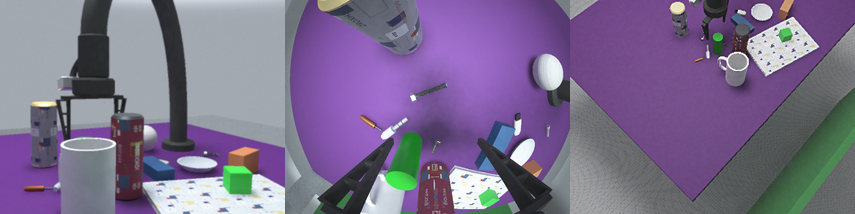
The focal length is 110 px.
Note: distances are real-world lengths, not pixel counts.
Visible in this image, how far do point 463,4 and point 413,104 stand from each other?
0.186m

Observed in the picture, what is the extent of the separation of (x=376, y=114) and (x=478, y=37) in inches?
8.10

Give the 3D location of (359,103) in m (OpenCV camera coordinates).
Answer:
(-0.114, -0.006, 0.168)

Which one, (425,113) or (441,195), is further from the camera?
(425,113)

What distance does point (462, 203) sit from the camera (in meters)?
0.223

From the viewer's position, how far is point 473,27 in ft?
0.440

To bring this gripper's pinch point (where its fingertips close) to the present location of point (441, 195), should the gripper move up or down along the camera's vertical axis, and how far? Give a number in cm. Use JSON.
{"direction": "down", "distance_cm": 8.0}

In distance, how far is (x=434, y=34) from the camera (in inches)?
5.51

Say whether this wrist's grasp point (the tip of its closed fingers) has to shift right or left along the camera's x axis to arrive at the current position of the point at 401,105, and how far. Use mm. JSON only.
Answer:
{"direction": "left", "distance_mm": 50}

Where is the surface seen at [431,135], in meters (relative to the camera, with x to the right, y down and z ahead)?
(0.006, 0.046, 0.178)

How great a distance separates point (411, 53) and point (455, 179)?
245 millimetres

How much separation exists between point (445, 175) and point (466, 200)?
170 millimetres

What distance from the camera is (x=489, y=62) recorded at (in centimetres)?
14.7

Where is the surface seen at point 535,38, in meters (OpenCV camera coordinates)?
(0.228, -0.143, 0.125)

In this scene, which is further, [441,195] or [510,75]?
[510,75]

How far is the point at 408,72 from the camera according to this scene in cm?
15.5

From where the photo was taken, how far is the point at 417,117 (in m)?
0.171

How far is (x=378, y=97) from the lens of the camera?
165 mm

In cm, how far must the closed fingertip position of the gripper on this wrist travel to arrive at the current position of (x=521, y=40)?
23.1

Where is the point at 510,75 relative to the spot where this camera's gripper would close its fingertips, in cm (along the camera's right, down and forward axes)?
(13.1, -9.1, 3.3)

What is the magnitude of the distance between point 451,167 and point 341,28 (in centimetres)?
34.4

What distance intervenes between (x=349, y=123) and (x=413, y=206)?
29.7cm

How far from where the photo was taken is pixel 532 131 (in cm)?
17.6

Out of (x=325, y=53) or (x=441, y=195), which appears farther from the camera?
(x=325, y=53)

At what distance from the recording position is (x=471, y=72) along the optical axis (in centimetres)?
15.2
